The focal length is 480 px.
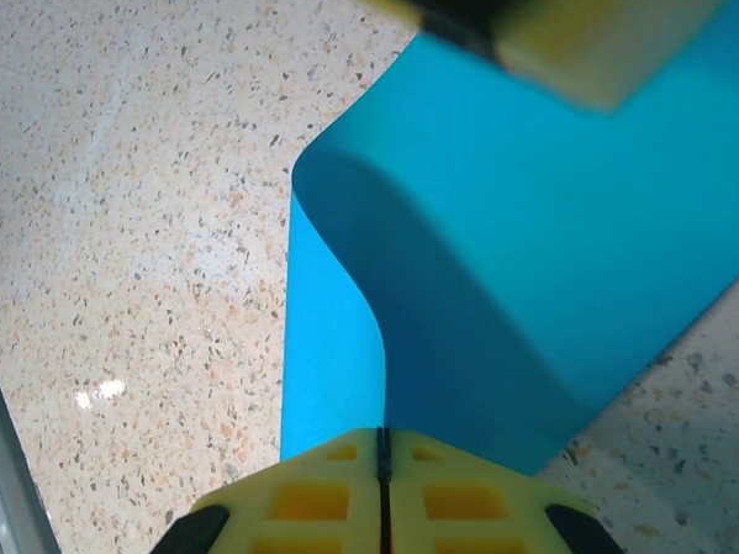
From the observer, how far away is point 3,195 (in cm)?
27.6

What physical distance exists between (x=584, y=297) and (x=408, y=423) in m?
0.05

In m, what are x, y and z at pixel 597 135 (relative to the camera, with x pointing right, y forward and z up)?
(0.049, 0.103, 0.031)

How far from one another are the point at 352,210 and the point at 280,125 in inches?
1.88

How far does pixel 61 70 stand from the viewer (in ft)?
0.84

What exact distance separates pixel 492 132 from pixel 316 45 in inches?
2.87

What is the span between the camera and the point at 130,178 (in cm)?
20.5

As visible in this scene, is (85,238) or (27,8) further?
(27,8)

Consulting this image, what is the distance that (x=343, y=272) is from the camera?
13.1cm

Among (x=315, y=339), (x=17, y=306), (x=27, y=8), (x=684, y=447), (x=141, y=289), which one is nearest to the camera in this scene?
(x=684, y=447)

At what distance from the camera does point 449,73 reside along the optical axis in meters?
0.12

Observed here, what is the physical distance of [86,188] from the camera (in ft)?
0.74

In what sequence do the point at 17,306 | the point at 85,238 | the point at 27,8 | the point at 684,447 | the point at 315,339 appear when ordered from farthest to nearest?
the point at 27,8 > the point at 17,306 > the point at 85,238 > the point at 315,339 > the point at 684,447

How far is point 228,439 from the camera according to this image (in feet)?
0.51

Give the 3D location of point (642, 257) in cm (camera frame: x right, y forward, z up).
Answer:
(5.5, 9.5, 0.4)

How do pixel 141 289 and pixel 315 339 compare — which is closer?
pixel 315 339

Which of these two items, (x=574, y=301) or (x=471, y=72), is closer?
(x=574, y=301)

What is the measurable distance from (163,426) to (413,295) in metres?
0.11

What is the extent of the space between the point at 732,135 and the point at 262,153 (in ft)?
0.42

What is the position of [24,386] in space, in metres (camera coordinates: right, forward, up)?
(-0.166, 0.233, -0.053)

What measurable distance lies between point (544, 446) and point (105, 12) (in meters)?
0.27

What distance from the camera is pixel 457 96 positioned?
0.12 m

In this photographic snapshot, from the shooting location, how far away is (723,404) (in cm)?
8.7
